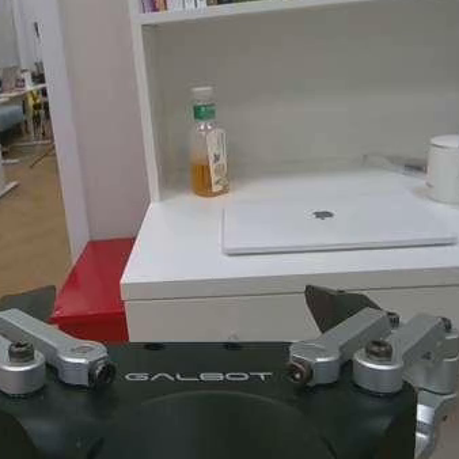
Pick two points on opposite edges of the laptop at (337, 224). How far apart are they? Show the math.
Real size ≈ 31.0 cm
Edge pixels: (222, 229), (439, 220)
Size in pixels = √((439 - 222)² + (229 - 220)²) = 217 px
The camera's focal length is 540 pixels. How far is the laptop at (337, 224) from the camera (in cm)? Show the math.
Distance from the camera = focal length × real size / size in pixels = 540 × 31.0 / 217 = 77.1 cm
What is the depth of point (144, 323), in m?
0.706
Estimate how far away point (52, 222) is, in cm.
342.8
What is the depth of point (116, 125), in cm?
123.6
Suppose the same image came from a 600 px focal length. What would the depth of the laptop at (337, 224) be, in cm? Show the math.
Distance from the camera = focal length × real size / size in pixels = 600 × 31.0 / 217 = 85.7 cm
